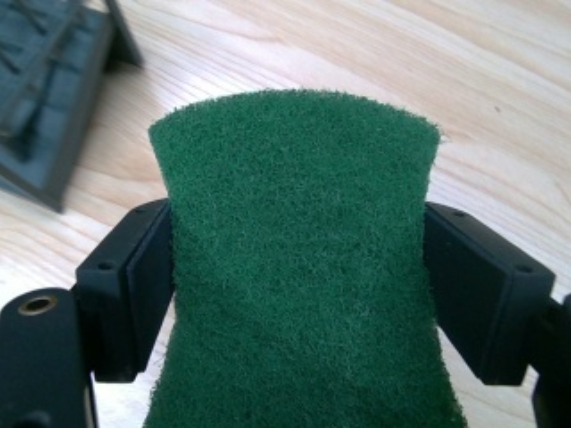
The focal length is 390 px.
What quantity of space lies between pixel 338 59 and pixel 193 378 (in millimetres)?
188

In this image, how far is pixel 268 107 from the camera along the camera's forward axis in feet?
0.307

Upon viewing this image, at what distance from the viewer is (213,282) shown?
8.5cm

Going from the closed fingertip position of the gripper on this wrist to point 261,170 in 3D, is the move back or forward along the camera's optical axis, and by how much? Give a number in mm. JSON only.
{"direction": "back", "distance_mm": 24}

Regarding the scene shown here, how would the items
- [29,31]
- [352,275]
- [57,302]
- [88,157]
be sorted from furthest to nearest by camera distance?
[88,157] > [29,31] > [352,275] > [57,302]

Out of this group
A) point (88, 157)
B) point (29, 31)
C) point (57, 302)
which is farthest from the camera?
point (88, 157)

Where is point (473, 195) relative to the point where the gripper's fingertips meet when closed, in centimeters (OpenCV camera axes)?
(8.9, -1.6, 8.2)

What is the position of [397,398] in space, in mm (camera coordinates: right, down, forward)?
(22, 37, 79)

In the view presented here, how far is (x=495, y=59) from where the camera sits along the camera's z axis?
218mm

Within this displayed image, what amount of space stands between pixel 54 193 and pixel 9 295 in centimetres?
5.2

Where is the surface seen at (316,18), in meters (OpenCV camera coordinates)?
(0.018, -0.113, 0.225)

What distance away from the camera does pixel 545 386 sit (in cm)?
6.8

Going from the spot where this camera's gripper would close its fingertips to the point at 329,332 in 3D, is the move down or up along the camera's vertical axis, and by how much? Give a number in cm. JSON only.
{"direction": "down", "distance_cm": 1.8}

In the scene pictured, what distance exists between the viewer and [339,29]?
0.223 m

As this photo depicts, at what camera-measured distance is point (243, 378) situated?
0.260ft

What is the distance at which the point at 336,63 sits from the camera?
21.6 cm

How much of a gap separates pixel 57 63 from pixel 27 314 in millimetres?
152

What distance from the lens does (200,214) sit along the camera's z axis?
8.8 cm

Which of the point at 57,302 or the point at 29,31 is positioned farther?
the point at 29,31

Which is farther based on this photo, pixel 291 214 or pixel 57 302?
pixel 291 214

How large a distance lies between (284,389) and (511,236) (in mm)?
156

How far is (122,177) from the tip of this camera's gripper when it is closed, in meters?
0.120

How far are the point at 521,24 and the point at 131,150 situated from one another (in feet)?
0.749

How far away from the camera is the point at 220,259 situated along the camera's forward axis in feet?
0.282

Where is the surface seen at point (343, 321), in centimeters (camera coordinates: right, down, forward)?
(1.2, 2.3, 8.2)

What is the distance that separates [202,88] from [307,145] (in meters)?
0.139
